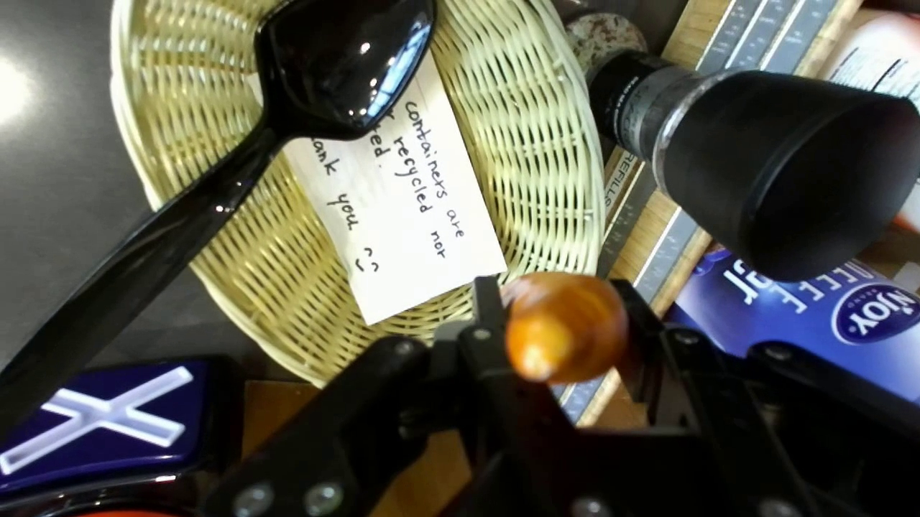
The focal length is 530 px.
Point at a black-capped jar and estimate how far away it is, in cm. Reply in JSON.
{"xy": [762, 158], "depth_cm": 14.5}
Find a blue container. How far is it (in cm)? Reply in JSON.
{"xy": [813, 309], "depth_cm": 20.1}
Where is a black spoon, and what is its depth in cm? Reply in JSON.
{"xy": [315, 78], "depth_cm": 20.9}
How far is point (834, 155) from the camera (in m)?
0.145
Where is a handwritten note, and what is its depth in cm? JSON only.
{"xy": [430, 216], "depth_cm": 26.7}
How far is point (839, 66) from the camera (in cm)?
20.2
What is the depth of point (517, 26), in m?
0.204
